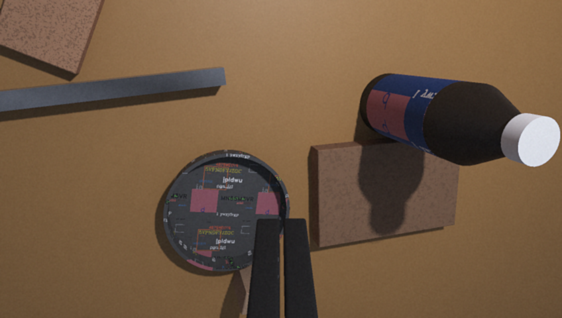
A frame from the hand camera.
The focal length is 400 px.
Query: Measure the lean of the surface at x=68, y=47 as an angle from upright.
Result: 90°.
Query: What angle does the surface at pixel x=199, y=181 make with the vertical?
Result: 90°.
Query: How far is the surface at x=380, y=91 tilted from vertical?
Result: 0°.
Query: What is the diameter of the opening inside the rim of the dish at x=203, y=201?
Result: 10.8 cm.
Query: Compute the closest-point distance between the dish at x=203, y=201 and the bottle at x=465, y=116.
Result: 10.1 cm.
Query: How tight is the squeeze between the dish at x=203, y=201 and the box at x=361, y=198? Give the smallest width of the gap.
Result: 3.0 cm.
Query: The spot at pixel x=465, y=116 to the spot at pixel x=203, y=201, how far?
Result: 23.1 cm.
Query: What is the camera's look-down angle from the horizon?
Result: 69°.
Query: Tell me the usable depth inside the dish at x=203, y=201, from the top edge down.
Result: 1.7 cm.
